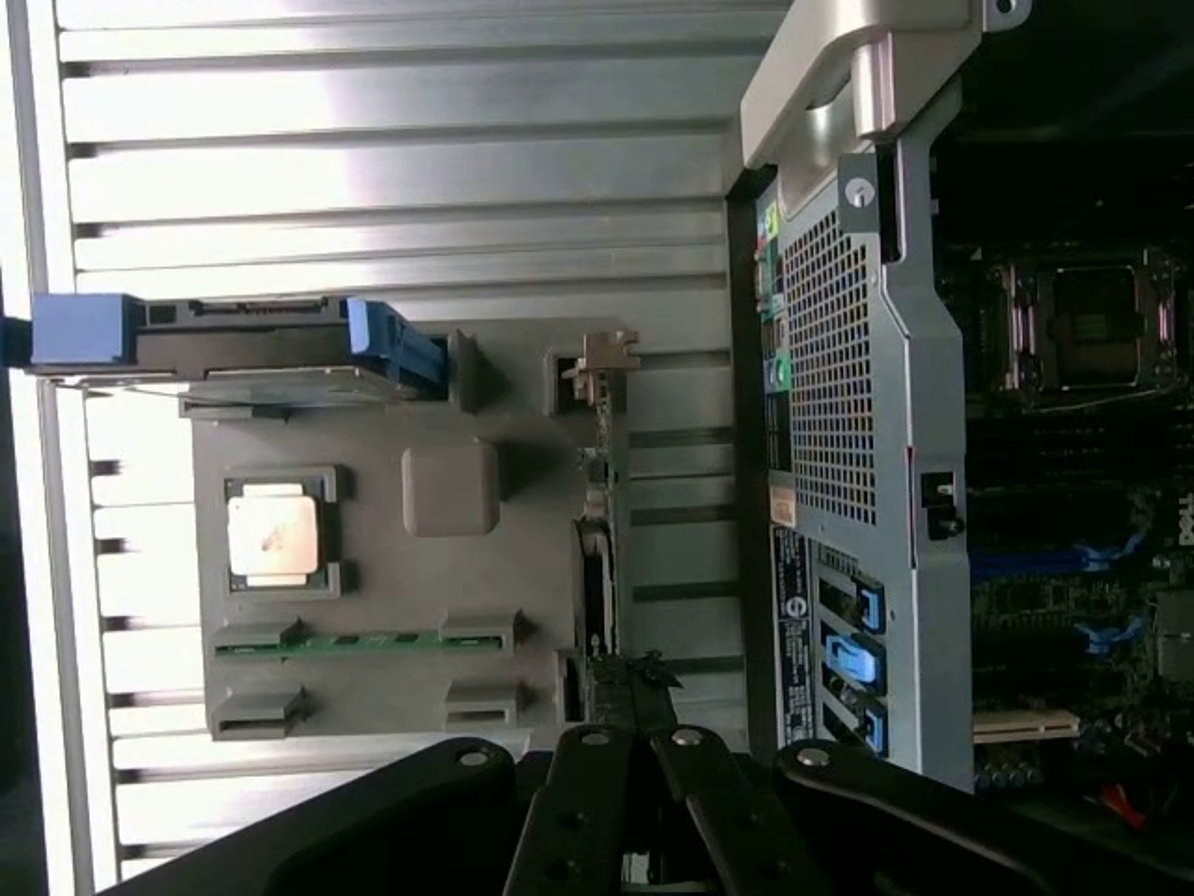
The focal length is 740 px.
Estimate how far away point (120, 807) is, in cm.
37.9
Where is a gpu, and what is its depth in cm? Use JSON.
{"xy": [597, 560], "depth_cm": 29.8}
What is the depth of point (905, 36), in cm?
20.9
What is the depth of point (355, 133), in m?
0.37
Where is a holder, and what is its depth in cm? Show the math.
Pixel: (448, 497)
Endpoints: (403, 488), (499, 488)
Span in the image = 499 - 403 = 96 px
Physical span ~ 3.0 cm
Depth = focal length * physical span / span in the image = 740 * 3.0 / 96 = 23.1 cm
